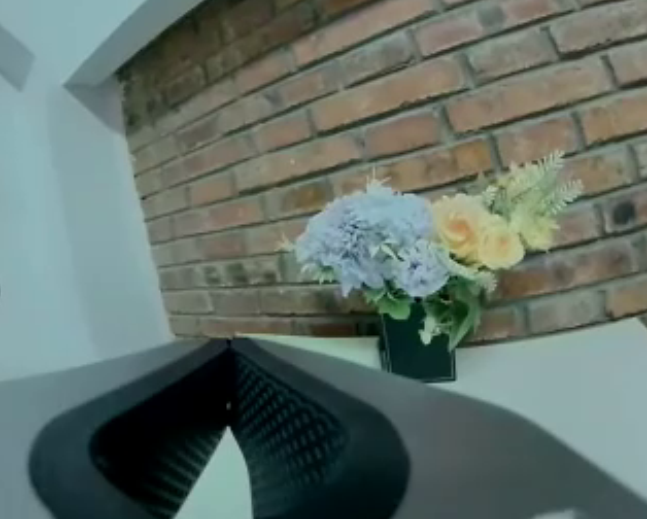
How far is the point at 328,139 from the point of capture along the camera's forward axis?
461 millimetres

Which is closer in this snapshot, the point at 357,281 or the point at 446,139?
the point at 357,281

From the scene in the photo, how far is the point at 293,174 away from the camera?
1.623 feet

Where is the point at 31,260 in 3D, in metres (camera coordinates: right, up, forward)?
(-0.623, -0.038, 0.502)

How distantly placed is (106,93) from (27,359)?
65.3 cm

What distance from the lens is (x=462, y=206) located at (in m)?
0.28

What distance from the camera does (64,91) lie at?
1.533 ft

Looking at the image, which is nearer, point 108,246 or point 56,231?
point 56,231

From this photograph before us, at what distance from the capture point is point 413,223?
0.25m

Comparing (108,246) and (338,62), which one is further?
(108,246)

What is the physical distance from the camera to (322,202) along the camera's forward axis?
49.3 cm

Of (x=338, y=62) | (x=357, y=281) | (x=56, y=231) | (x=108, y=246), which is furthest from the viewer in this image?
(x=108, y=246)

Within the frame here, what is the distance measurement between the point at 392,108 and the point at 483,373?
14.65 inches

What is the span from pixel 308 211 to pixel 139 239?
16.97 inches

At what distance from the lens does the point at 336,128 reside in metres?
0.45

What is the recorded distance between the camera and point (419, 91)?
15.69 inches

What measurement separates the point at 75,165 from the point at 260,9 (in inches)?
20.00

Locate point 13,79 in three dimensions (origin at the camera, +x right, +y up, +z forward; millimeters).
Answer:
(-734, 407, 424)

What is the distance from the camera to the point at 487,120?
0.38m

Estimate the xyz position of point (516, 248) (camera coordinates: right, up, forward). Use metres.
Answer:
(0.148, 0.003, 0.238)

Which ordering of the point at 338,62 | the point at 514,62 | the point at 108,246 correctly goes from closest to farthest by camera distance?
the point at 514,62 → the point at 338,62 → the point at 108,246

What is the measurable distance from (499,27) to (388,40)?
0.510 ft

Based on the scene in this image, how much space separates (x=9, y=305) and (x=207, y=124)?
0.58 meters
